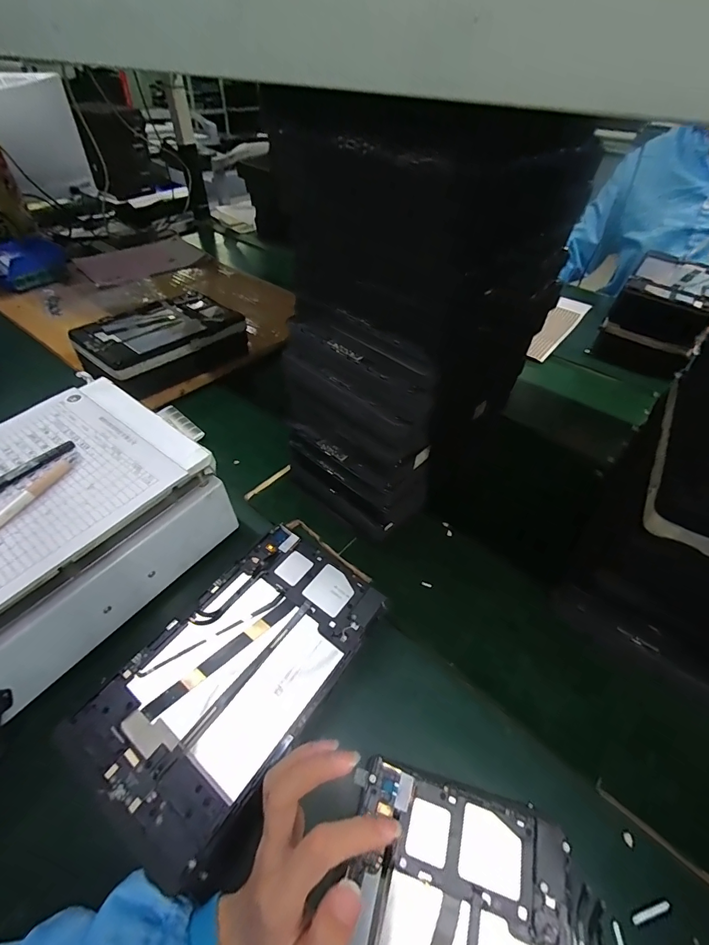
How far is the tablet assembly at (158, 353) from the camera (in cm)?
71.1
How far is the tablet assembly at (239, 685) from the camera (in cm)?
35.0
